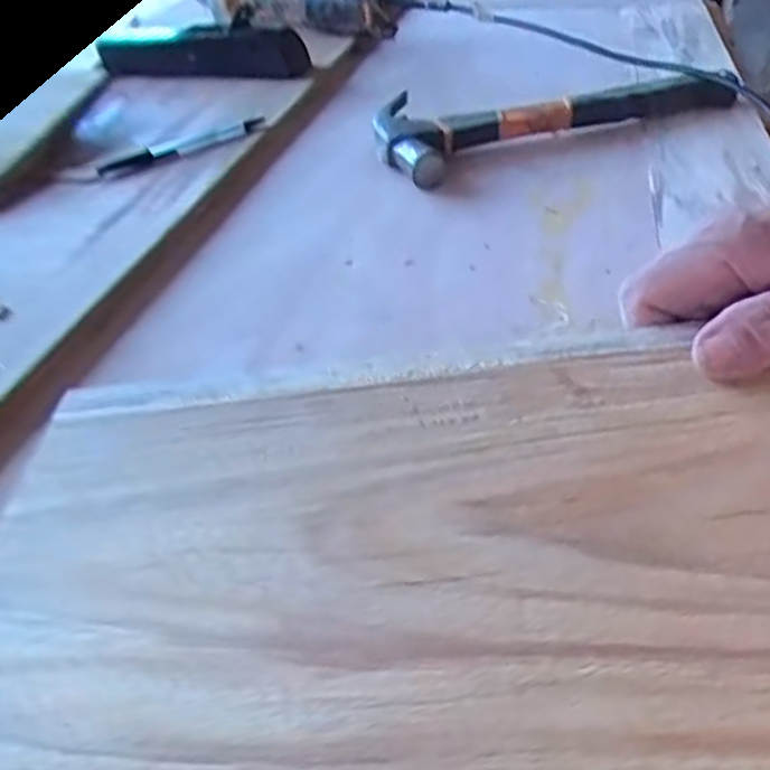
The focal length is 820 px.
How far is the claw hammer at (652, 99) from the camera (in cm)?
67.5
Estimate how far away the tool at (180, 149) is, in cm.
63.8
